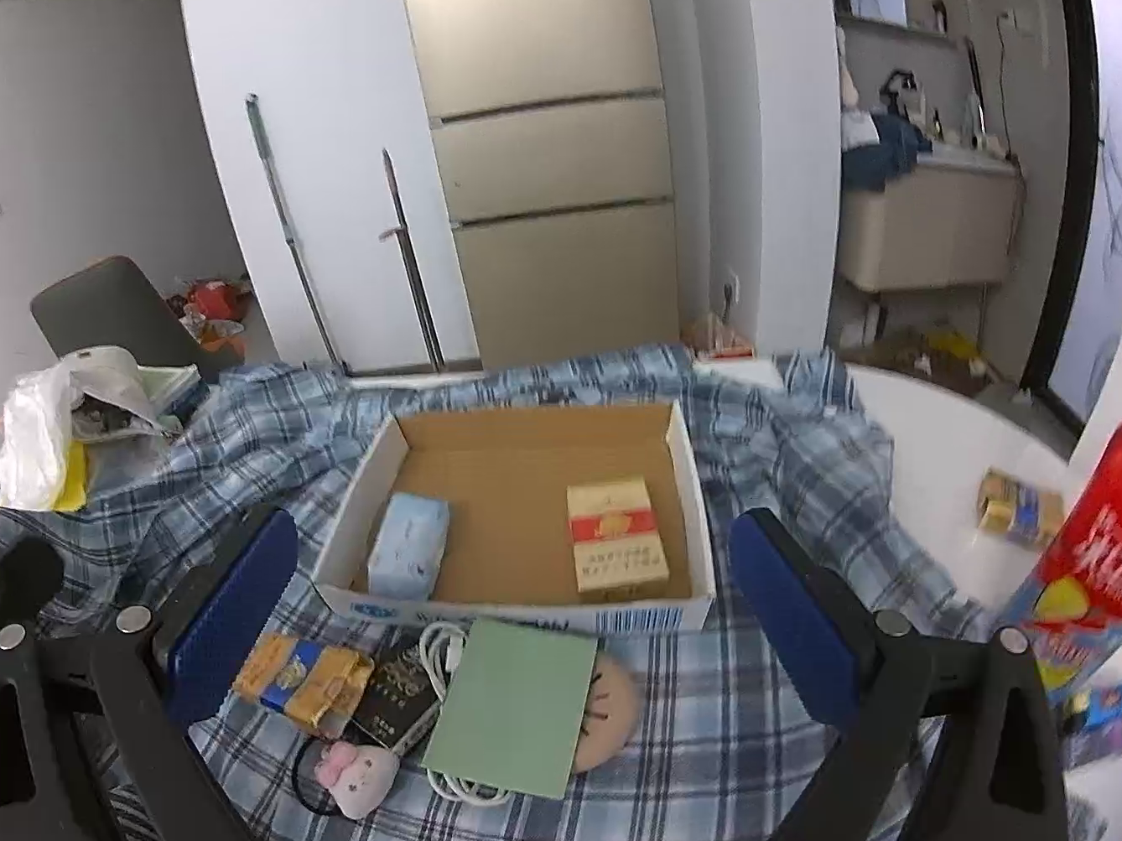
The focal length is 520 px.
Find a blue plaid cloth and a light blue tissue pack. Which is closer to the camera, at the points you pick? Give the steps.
Blue plaid cloth: pixel (735, 696), depth ≈ 21.9 cm
Light blue tissue pack: pixel (410, 544), depth ≈ 31.7 cm
Depths: 21.9 < 31.7
Closer to the camera: blue plaid cloth
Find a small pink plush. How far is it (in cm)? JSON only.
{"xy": [354, 764], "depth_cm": 19.2}
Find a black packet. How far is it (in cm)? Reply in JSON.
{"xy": [397, 688], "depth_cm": 23.6}
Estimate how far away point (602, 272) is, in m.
1.191
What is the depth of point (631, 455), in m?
0.401
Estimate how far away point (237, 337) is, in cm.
267.7
